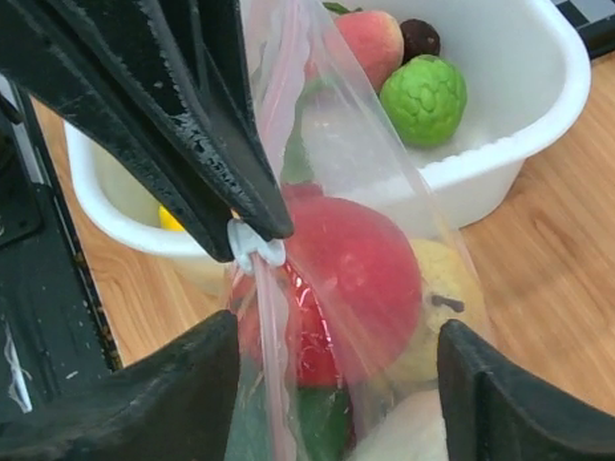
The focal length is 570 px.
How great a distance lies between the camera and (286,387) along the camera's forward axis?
0.136 metres

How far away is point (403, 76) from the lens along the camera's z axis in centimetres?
47.5

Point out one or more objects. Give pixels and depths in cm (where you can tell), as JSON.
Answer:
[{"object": "bumpy green fruit", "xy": [423, 97], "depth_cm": 46.7}, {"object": "red tomato", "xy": [353, 270]}]

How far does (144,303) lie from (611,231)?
15.59 inches

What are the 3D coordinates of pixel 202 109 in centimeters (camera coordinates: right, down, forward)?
(-2.1, -2.5, 12.1)

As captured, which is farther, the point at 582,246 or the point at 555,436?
the point at 582,246

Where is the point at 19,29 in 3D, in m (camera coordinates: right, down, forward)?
(-0.049, -0.034, 0.104)

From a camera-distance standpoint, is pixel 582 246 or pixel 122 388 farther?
pixel 582 246

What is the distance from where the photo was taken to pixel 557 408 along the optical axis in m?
0.082

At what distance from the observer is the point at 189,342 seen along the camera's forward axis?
12.6 centimetres

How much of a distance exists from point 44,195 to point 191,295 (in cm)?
17.7

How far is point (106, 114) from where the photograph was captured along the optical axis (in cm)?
11.5

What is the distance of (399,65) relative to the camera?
0.507 meters

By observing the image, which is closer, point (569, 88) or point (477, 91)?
point (569, 88)

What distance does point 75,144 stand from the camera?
37.8cm

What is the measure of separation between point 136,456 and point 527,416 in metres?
0.057

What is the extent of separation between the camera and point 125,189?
41.5 centimetres

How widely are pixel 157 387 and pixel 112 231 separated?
10.02 inches
